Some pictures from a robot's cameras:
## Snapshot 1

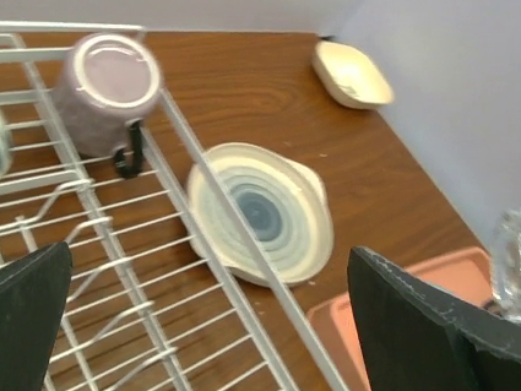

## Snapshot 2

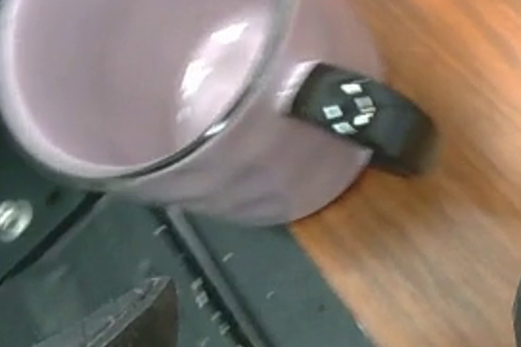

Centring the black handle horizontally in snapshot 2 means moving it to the left.
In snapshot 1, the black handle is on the left.
